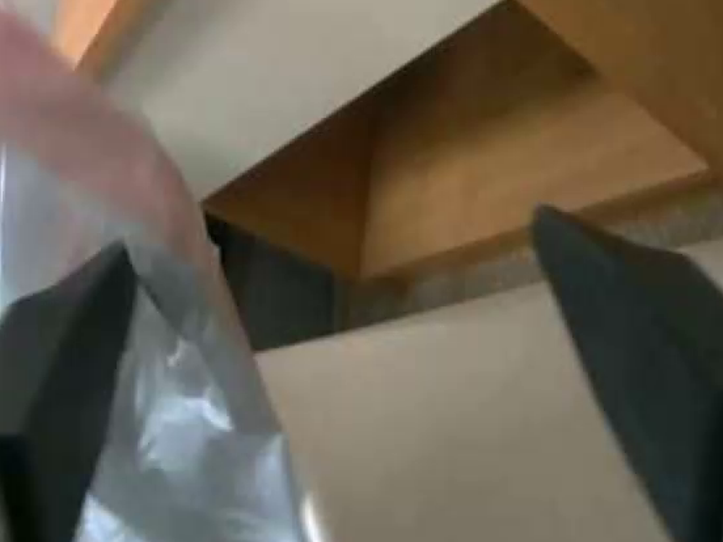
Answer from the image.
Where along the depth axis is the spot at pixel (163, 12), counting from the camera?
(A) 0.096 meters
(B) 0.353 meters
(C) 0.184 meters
(B) 0.353 meters

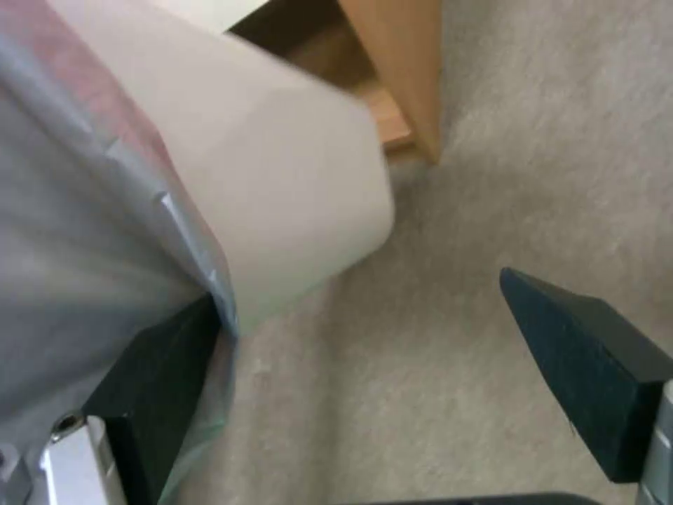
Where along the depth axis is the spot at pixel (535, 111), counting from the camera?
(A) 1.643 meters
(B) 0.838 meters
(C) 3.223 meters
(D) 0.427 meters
(D) 0.427 meters

